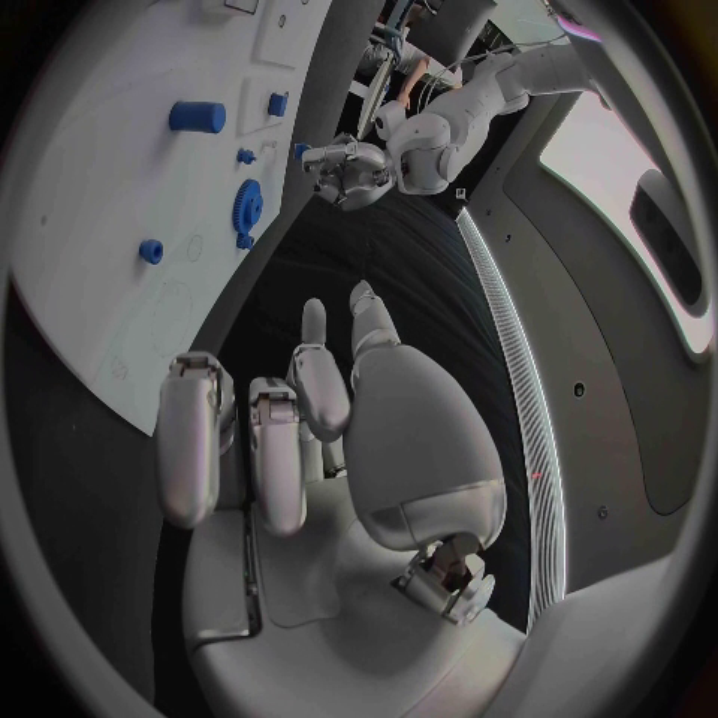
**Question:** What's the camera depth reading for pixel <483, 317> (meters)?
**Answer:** 1.455 metres

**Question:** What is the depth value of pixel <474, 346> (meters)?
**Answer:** 1.184 metres

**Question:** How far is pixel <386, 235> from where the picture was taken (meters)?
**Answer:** 1.284 metres

